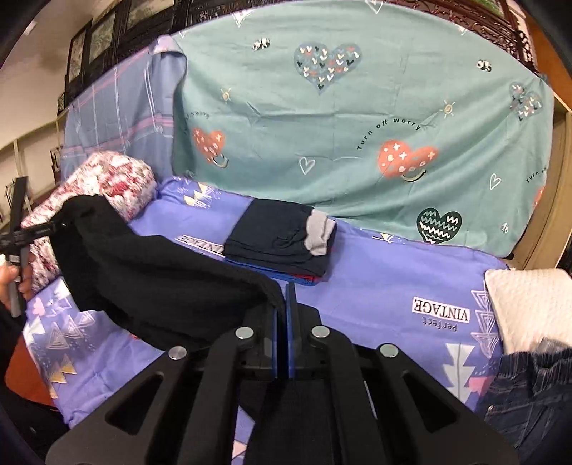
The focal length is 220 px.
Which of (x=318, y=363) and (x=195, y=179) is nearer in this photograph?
(x=318, y=363)

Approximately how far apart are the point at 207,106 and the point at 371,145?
49.3 cm

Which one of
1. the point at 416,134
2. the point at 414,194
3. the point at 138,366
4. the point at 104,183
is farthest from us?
the point at 104,183

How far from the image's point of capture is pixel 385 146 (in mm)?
466

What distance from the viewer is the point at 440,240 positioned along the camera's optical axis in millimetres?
509

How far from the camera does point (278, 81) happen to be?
18.54 inches

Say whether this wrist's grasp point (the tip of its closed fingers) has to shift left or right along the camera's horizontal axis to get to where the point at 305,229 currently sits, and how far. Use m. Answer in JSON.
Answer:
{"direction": "right", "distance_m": 0.045}

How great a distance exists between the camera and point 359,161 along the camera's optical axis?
1.675ft

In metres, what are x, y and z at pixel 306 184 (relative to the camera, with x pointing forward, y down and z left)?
(0.600, -0.137, -0.066)

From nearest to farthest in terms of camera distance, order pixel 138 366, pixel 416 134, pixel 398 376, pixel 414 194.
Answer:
pixel 398 376, pixel 138 366, pixel 416 134, pixel 414 194

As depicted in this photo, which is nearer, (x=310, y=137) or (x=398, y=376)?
(x=398, y=376)

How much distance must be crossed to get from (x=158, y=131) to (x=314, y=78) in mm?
586

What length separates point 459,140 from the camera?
1.223 ft

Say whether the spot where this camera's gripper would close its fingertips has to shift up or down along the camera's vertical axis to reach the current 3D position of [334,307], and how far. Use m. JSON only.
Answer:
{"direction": "down", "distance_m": 0.109}

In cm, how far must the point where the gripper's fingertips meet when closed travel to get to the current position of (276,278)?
34.4

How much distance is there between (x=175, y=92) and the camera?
0.543 m

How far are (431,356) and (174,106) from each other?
37.68 inches

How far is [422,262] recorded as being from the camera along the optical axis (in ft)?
1.522

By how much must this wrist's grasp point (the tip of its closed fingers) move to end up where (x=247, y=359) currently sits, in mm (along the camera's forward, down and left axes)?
(-62, 7, 14)

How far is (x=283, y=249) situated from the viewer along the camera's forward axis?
16.98 inches

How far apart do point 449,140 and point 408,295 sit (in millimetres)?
385

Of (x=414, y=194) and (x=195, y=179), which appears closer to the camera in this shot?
(x=414, y=194)

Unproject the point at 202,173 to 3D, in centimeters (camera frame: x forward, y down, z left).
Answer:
(76.0, -22.5, 30.2)

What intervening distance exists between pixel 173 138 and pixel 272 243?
511 millimetres

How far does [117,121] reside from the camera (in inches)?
27.99

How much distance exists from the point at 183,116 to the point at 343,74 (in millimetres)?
524

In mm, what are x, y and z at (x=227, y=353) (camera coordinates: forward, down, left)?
(65, 40, 19)
